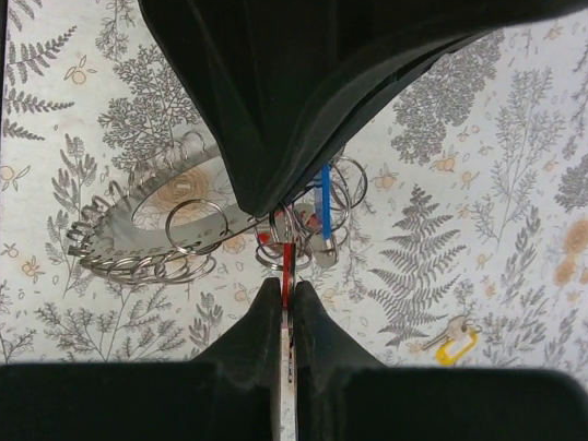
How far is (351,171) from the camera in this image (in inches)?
13.28

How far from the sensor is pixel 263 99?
0.371 feet

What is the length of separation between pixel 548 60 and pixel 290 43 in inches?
14.42

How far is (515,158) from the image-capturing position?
1.279 feet

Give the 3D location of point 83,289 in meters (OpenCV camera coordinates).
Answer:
(-0.147, 0.048, 0.294)

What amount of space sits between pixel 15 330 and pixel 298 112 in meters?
0.286

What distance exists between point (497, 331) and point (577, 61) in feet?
0.892

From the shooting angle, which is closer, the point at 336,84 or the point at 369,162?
the point at 336,84

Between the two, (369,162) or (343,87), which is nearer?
(343,87)

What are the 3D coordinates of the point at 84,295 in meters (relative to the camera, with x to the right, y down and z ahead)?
(-0.147, 0.052, 0.296)

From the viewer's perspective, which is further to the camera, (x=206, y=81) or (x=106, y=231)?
(x=106, y=231)

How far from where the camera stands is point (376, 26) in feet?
0.219

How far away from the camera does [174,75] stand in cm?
27.4

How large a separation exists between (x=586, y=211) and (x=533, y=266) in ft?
0.262

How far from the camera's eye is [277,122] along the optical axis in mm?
112

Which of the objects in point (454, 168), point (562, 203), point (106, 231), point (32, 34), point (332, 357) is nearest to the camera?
point (332, 357)

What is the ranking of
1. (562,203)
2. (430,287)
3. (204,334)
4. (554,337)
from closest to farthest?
(204,334) < (430,287) < (562,203) < (554,337)

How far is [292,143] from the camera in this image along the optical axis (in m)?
0.108

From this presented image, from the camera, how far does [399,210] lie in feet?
1.193

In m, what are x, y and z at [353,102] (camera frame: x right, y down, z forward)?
(0.013, -0.026, 0.094)

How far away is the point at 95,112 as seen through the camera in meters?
0.265

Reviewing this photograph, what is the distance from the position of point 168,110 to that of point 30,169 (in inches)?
3.64

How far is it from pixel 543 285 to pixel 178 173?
39.8cm
